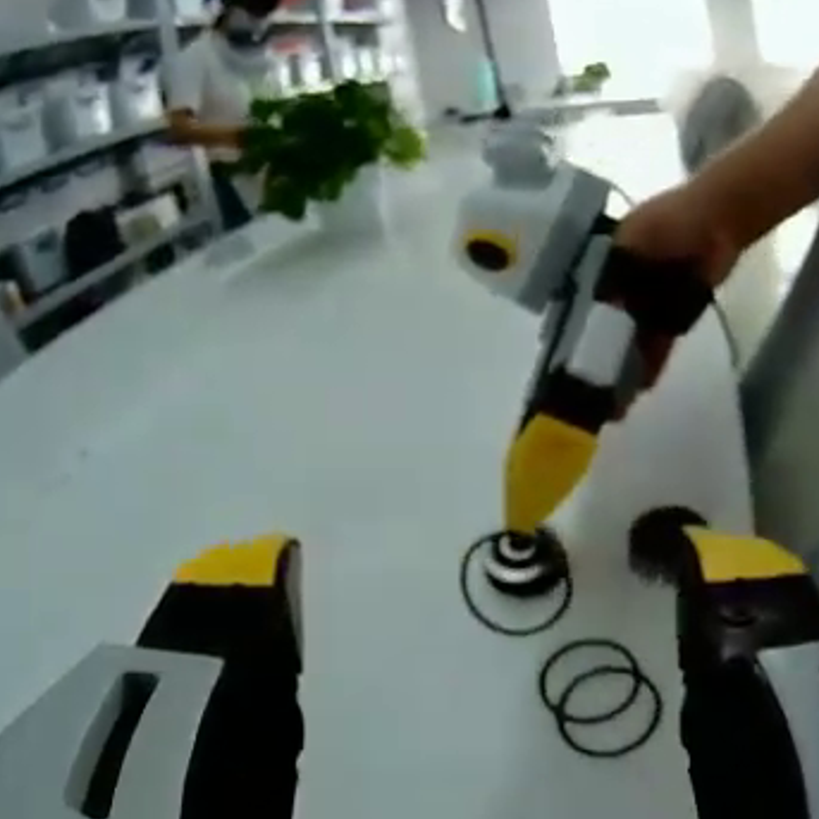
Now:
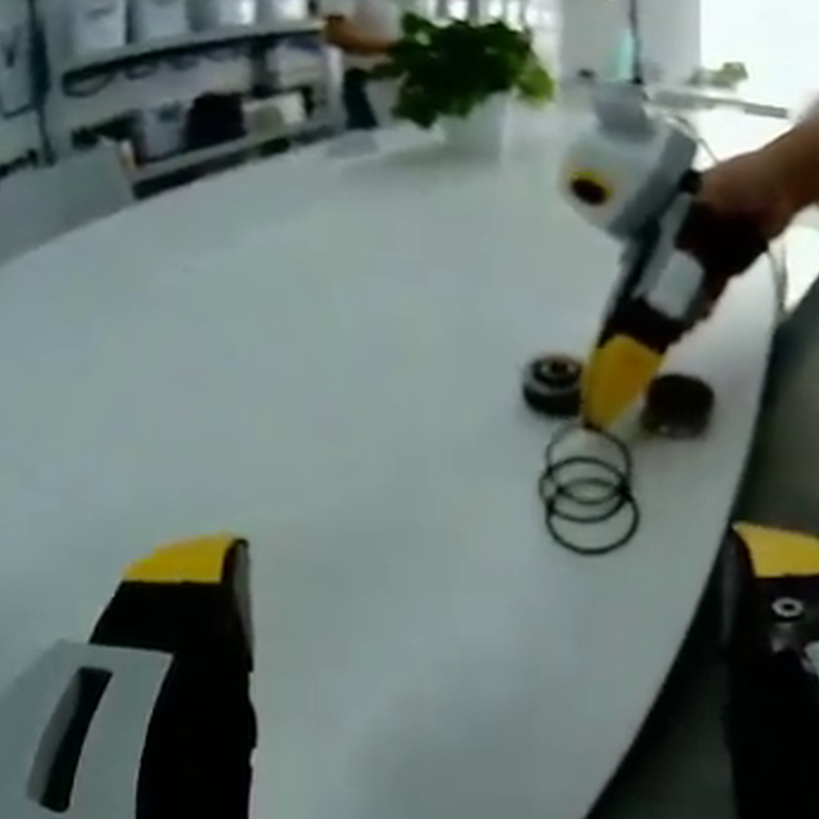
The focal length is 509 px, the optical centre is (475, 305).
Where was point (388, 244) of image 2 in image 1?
[283, 383]
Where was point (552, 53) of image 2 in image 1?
[413, 98]
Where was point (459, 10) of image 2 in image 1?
[312, 73]
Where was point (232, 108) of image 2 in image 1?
[107, 224]
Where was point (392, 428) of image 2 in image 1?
[350, 652]
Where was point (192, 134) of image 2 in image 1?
[72, 261]
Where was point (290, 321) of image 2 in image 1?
[200, 515]
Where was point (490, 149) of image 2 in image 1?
[370, 226]
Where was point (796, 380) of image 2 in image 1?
[778, 449]
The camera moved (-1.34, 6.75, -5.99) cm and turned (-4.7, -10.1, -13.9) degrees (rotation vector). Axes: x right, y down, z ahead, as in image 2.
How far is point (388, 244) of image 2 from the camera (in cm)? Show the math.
Match in image 1: (283, 383)
Lens distortion: too large to triangulate
Depth by eye ≈ 56.2 cm
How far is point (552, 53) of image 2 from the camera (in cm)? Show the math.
Match in image 1: (413, 98)
Lens distortion: too large to triangulate
Depth by eye ≈ 442.5 cm
